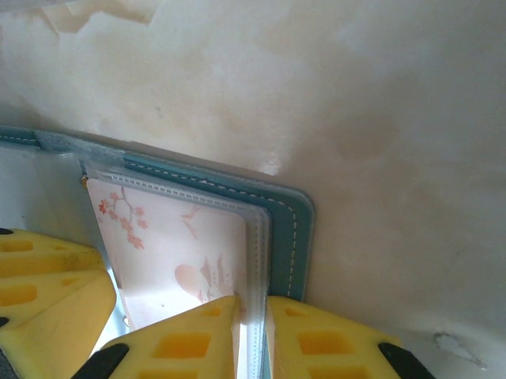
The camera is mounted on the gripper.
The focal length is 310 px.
How far do the arm's fingertips sit from the card holder at (292, 229)? 3.2 centimetres
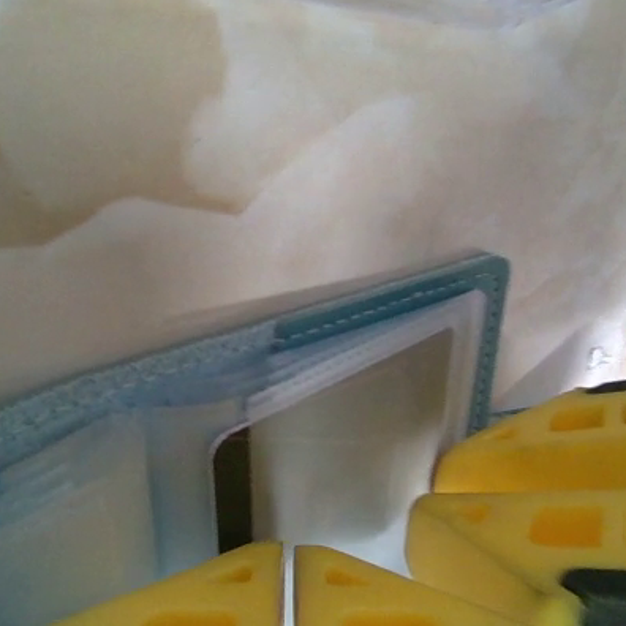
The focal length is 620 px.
How far do the arm's fingertips sit from the black card at (233, 492)? 1.5 centimetres
